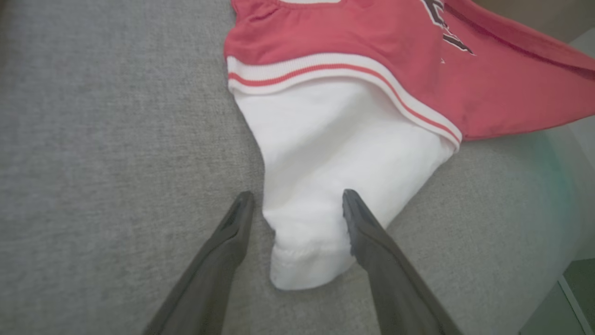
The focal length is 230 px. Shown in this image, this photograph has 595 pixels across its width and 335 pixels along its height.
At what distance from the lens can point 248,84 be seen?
0.355 ft

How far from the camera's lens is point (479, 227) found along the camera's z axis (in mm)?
157

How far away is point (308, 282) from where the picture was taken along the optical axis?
94 millimetres

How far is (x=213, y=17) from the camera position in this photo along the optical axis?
0.123 m

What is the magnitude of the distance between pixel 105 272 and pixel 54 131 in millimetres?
54

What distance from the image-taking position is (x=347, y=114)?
0.365 feet

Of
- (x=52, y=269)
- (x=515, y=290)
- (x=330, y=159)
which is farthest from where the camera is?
(x=515, y=290)

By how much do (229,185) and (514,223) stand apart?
22.8cm

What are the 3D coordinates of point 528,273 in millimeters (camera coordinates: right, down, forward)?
(193, 80, 180)

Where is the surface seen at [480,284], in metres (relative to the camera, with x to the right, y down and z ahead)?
(0.122, 0.071, 0.146)

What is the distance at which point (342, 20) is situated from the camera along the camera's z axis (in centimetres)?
13.4

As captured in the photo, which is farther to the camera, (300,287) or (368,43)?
(368,43)

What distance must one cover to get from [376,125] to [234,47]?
0.083 metres

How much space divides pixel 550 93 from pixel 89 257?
1.178ft

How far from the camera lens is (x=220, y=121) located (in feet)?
0.338

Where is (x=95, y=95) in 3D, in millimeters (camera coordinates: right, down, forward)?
(-80, -33, 86)

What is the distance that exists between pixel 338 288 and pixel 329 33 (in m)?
0.132

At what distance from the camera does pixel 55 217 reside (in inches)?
2.75

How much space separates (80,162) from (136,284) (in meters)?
0.047

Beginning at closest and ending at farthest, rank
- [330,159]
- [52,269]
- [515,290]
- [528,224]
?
[52,269]
[330,159]
[515,290]
[528,224]

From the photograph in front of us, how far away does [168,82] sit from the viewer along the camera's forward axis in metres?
0.099

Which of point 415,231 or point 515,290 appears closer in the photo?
point 415,231
